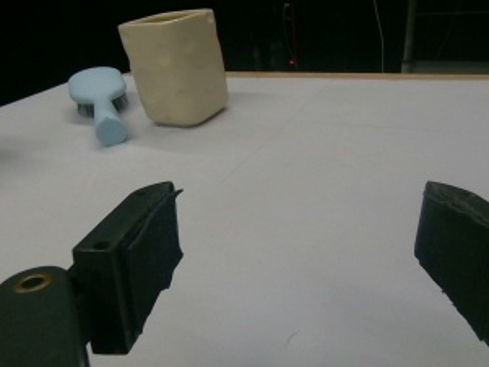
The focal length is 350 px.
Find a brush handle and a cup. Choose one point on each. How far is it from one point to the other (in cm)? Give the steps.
Brush handle: pixel (111, 127), depth ≈ 36.4 cm
Cup: pixel (169, 43), depth ≈ 33.5 cm
Difference across the image ≈ 10.2 cm
Depth difference = 36.4 - 33.5 = 2.9 cm
Total distance = sqrt(difference across the image^2 + depth difference^2) = sqrt(10.2^2 + 2.9^2) = 10.6 cm
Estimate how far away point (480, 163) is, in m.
0.259
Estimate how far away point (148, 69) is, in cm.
35.9
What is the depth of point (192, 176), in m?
0.295
